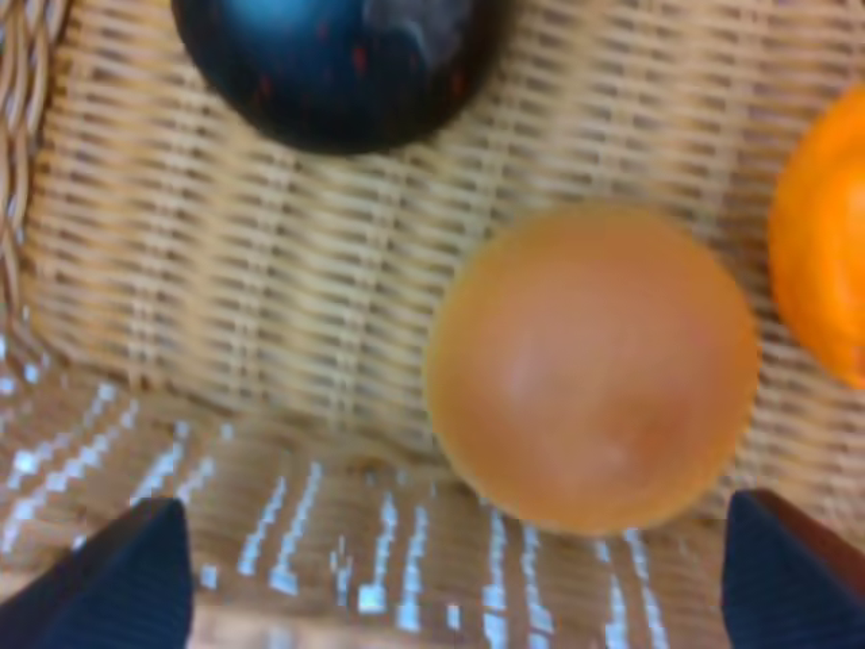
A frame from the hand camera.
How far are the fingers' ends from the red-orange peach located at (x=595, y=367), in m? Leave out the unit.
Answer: 0.045
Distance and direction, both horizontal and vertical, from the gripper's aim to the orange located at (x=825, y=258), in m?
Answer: right: 0.066 / up: 0.030
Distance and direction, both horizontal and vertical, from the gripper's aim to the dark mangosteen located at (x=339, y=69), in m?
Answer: left: 0.020 / up: 0.062
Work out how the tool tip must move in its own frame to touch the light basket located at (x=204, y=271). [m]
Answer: left: 0.059 / up: 0.012 / forward: 0.088
